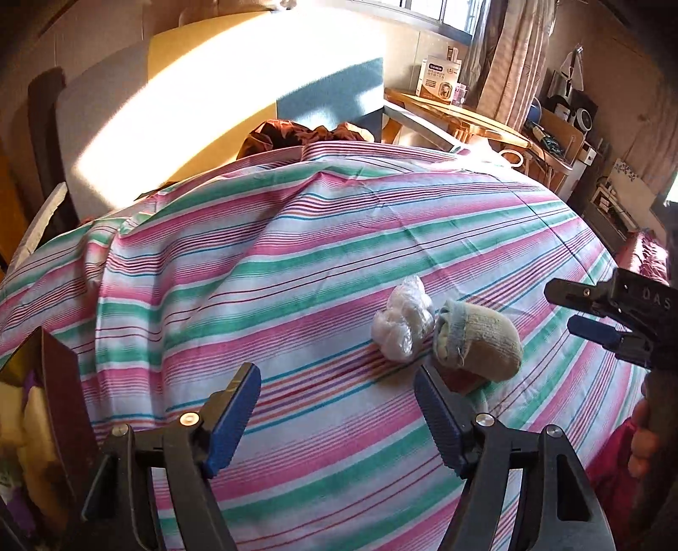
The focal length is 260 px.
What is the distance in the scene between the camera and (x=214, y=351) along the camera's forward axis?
0.575 feet

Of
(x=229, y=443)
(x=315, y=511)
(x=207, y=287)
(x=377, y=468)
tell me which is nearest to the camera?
(x=229, y=443)

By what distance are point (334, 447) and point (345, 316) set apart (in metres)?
0.104

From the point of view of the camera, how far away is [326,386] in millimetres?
175

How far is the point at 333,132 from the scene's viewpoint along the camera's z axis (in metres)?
0.481

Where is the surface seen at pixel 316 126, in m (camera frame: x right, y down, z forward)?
(-0.065, -0.547, 0.704)

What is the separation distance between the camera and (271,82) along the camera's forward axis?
55.2 cm

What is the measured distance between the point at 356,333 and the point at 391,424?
76 mm

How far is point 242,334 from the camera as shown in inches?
7.47

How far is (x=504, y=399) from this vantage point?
17.6 cm

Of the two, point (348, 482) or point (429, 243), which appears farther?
point (429, 243)

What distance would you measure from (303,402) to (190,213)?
0.237m

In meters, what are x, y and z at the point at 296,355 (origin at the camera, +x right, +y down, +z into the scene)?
(-0.030, 0.043, 0.186)

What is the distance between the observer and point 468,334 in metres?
0.170

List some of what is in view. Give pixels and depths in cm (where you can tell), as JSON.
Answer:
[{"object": "wooden side table", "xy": [462, 117], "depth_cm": 70.3}, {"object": "dark-walled open box", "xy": [59, 407]}, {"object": "crumpled clear plastic wrapper", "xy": [403, 324]}, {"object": "rolled cream knitted sock", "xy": [477, 339], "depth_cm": 16.7}]

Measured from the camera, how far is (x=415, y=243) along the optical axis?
275 mm

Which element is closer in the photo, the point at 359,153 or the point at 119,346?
the point at 119,346

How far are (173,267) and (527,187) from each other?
2.259ft
